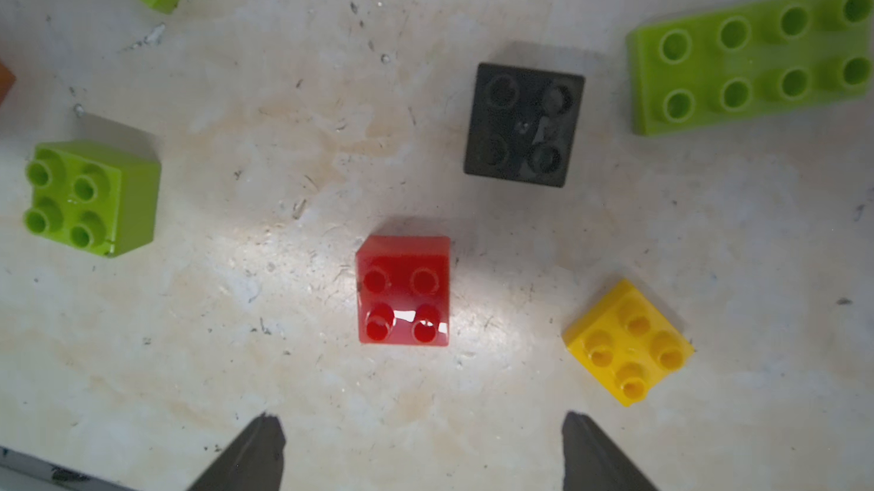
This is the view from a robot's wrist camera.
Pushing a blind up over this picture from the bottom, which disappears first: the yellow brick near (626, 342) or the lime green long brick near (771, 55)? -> the yellow brick
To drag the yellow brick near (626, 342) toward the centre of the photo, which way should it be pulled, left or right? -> left
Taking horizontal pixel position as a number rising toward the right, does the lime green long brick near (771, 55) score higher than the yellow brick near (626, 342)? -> yes
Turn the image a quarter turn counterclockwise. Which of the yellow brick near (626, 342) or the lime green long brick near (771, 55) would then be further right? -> the yellow brick
